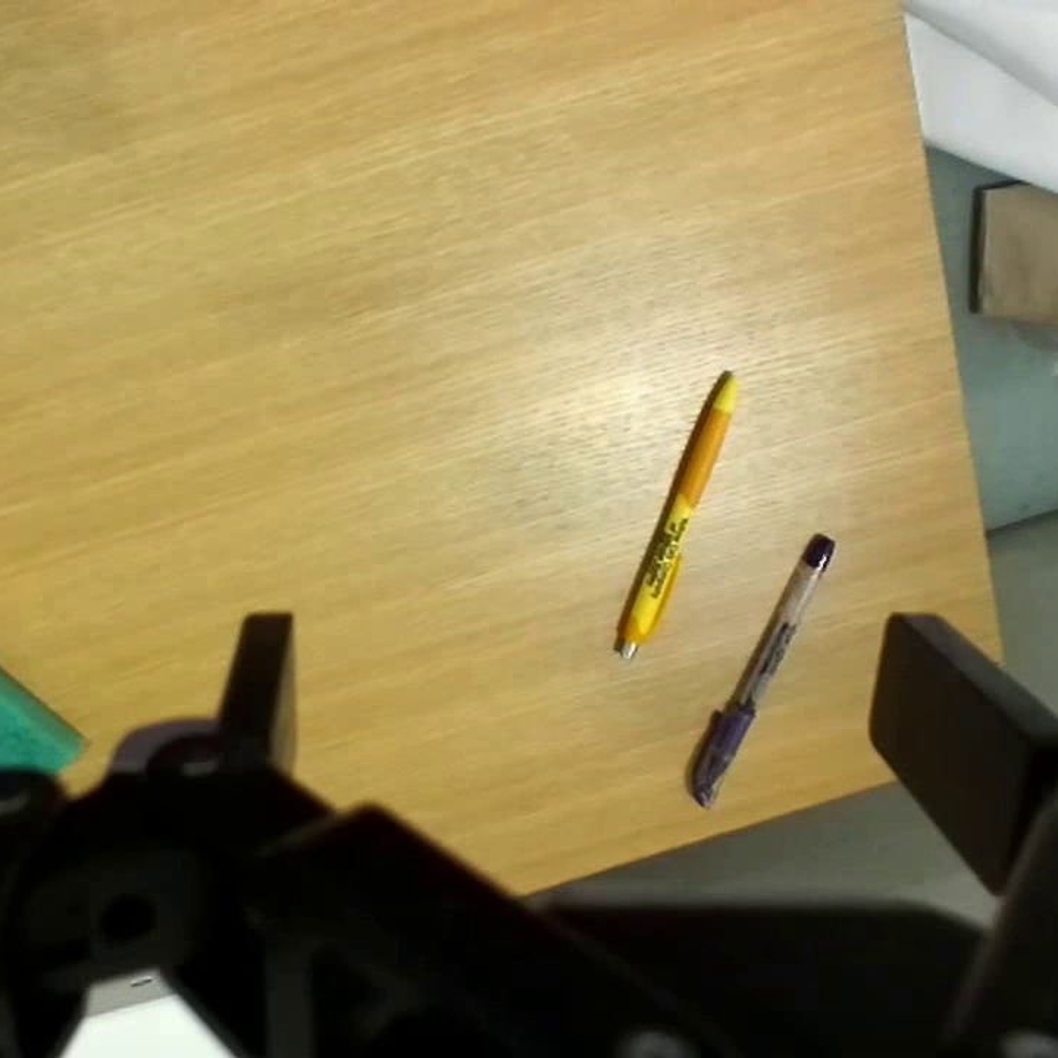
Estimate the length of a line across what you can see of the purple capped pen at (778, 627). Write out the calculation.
Real span: about 14.2 cm
Endpoints: (692, 798), (825, 536)
Span in pixels = sqrt((825 - 692)^2 + (798 - 536)^2) = 294 px
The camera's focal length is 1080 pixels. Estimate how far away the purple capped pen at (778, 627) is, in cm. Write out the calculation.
Distance = focal length * real span / span in pixels = 1080 * 14.2 / 294 = 52.2 cm
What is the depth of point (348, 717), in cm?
51.1
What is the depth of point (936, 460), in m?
0.50
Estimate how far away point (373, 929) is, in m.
0.08
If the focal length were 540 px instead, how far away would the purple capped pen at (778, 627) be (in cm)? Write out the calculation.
Distance = focal length * real span / span in pixels = 540 * 14.2 / 294 = 26.1 cm
